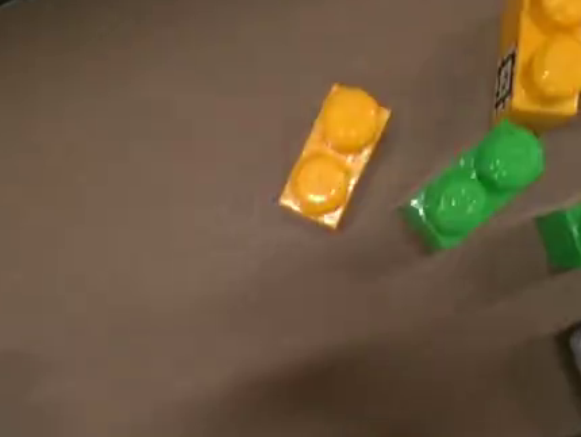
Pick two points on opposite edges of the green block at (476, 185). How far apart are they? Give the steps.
Physical span ≈ 3.0 cm
Endpoints: (457, 161), (497, 210)
Span in the image = √((497 - 457)² + (210 - 161)²) = 63 px
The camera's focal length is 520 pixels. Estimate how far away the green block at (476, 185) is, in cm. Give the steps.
Distance from the camera = focal length · physical span / span in the image = 520 · 3.0 / 63 = 24.8 cm
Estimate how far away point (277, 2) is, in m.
0.28
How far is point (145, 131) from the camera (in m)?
0.29
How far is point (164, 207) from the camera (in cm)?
29.0
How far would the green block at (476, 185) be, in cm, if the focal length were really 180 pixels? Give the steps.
Distance from the camera = focal length · physical span / span in the image = 180 · 3.0 / 63 = 8.6 cm
